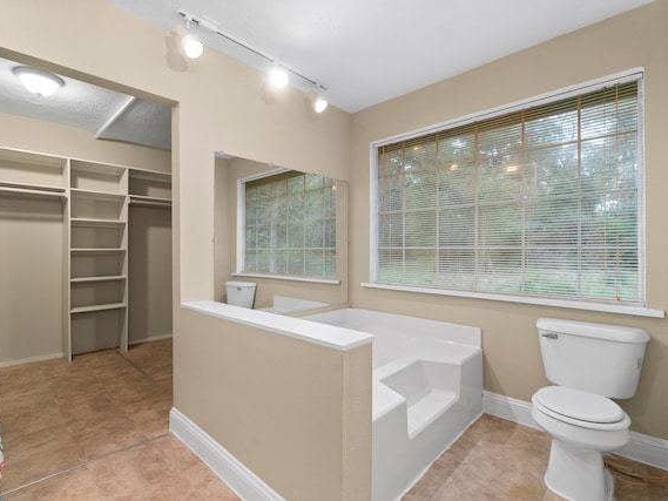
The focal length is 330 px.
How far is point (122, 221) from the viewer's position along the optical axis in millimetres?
3604

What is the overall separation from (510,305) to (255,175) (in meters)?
2.04

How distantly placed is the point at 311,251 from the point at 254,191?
751mm

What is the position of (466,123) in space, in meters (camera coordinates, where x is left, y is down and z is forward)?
(-1.01, -0.97, 2.58)

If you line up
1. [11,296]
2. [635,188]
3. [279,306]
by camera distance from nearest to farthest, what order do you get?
1. [635,188]
2. [279,306]
3. [11,296]

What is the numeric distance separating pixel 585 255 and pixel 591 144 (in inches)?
26.8

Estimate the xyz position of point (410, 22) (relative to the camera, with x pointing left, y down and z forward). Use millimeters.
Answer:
(-450, -1354, 1986)

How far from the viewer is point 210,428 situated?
178cm

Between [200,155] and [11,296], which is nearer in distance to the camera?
[200,155]

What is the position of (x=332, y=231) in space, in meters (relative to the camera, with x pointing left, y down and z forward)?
(0.02, -0.17, 3.05)

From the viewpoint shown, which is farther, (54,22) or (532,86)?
(532,86)

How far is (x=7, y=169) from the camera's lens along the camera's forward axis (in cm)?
308

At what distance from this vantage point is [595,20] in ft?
6.65

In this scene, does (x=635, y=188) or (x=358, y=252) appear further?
(x=358, y=252)

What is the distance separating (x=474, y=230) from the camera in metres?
2.52

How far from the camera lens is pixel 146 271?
401 cm

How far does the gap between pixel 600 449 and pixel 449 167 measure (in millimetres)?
1943

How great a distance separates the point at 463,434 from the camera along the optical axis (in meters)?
2.15

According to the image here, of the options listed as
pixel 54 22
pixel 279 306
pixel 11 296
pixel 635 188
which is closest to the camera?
pixel 54 22

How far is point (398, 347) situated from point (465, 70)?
2.21 m

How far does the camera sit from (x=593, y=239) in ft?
6.86

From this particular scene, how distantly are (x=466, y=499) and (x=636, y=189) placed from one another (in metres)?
1.93

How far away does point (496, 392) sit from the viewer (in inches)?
95.5
